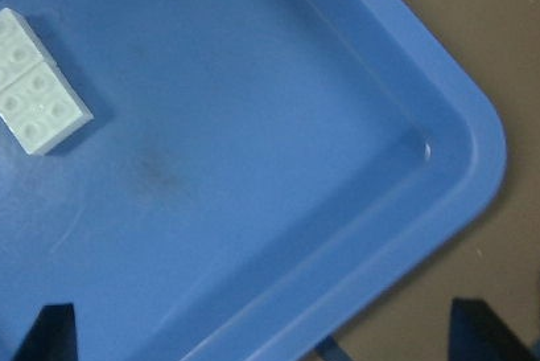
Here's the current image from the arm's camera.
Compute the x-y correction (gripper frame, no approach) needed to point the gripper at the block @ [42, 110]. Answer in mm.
Left 93 mm, then up 39 mm.
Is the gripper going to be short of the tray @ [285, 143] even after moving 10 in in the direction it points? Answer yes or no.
No.
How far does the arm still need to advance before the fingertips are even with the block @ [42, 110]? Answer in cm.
Roughly 13.1 cm.
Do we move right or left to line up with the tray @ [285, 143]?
Right.
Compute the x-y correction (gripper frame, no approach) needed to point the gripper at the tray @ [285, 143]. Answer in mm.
Right 22 mm, then up 22 mm.
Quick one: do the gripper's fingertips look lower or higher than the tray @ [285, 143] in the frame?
Lower.
